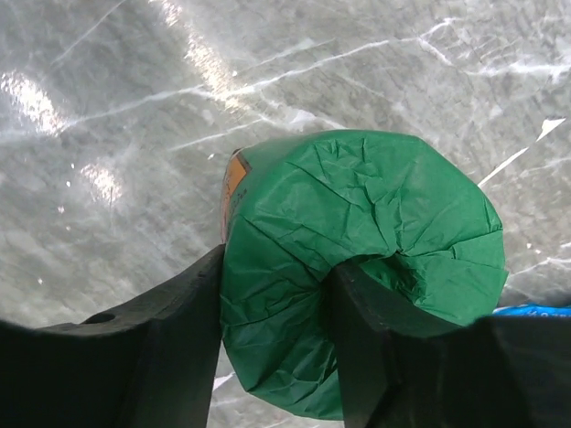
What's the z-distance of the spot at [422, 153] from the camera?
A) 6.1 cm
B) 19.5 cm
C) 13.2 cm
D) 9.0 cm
C) 13.2 cm
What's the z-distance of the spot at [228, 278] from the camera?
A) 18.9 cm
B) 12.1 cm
B) 12.1 cm
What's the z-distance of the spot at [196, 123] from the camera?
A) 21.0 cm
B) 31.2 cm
A) 21.0 cm
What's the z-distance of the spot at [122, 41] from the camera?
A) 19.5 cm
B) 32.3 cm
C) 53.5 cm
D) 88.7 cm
A) 19.5 cm
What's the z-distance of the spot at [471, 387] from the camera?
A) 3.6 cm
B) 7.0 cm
A) 3.6 cm
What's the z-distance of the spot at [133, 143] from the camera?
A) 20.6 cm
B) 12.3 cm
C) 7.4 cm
A) 20.6 cm
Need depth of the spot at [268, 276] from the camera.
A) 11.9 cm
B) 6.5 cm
A) 11.9 cm
